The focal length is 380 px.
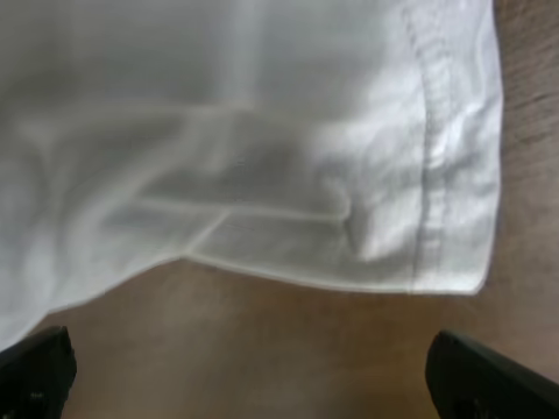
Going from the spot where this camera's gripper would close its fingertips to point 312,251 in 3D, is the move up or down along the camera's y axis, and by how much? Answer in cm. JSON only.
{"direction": "up", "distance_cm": 1.9}

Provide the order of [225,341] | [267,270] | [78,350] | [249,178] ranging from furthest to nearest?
[78,350], [225,341], [267,270], [249,178]

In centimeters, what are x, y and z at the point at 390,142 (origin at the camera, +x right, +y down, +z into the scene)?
(3.3, -2.0, 11.6)

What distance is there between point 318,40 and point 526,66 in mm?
54

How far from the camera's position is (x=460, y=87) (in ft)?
0.345

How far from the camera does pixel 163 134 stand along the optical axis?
0.127m

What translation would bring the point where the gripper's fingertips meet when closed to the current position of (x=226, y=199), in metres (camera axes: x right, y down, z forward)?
(-0.012, -0.038, 0.042)

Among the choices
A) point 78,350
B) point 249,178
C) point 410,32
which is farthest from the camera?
point 78,350

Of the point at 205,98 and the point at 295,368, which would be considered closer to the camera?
the point at 205,98

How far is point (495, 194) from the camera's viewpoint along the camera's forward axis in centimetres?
12.0

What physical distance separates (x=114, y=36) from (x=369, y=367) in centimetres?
16.4

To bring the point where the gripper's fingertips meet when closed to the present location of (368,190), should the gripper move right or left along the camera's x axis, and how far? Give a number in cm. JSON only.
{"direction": "right", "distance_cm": 3.6}

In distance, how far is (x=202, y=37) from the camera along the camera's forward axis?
4.28 inches

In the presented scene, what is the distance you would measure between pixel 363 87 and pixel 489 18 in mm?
33

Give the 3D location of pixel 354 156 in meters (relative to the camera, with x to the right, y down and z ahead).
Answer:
(0.023, -0.017, 0.120)

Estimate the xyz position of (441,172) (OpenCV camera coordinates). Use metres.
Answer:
(0.049, -0.011, 0.119)

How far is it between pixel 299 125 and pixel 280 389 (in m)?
0.138

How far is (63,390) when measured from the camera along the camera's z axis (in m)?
0.087

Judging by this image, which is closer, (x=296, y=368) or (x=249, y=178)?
(x=249, y=178)

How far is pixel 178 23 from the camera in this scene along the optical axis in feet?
0.353

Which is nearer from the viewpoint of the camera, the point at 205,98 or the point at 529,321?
the point at 205,98

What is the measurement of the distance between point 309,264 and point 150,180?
0.068 m

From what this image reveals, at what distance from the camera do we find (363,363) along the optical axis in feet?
0.557

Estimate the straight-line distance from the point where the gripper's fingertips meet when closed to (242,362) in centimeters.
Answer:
9.9

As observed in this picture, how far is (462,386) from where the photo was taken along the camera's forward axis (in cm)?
8.4

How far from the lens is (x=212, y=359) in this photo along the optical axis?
18.7 cm

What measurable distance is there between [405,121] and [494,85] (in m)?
0.023
